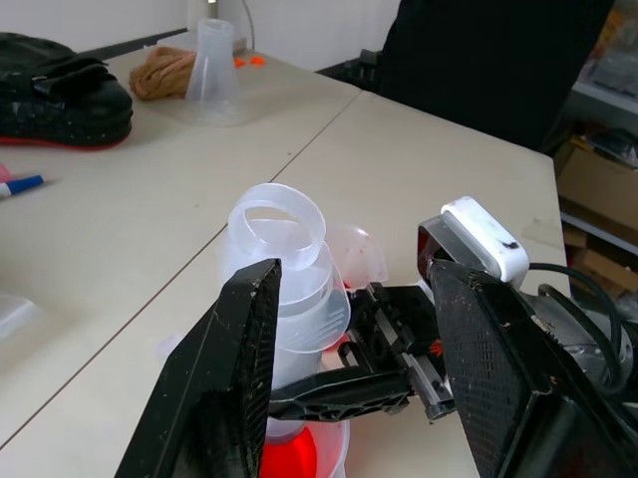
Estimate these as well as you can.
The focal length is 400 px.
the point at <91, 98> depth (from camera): 18.2 inches
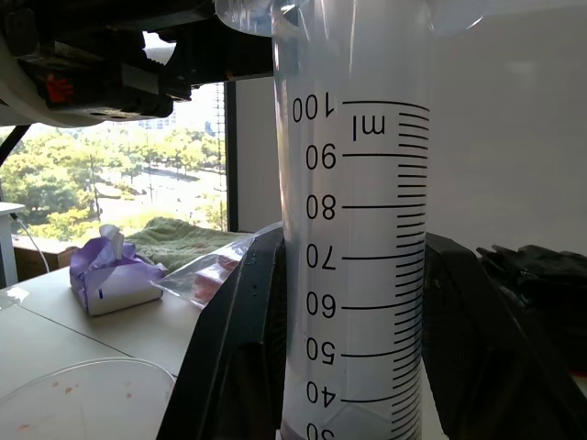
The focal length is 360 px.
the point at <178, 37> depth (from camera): 5.5 inches
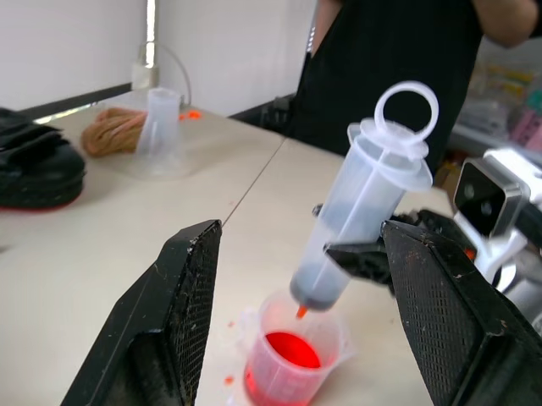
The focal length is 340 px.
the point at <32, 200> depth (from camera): 15.8 inches
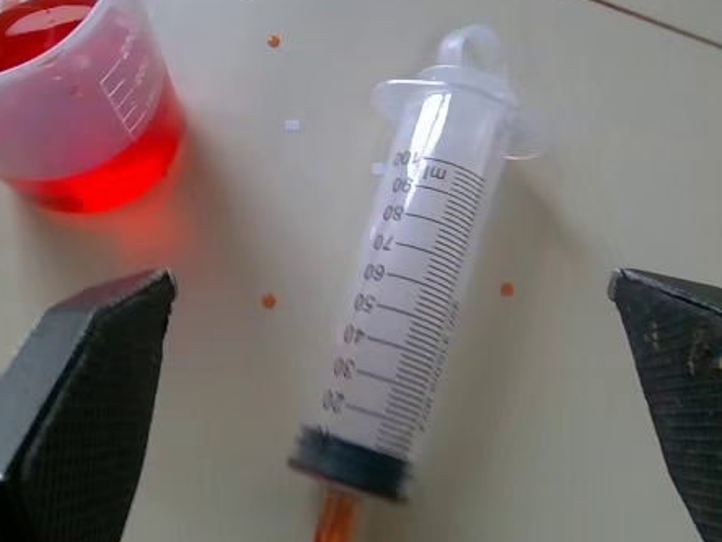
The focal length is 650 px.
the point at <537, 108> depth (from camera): 9.4 inches
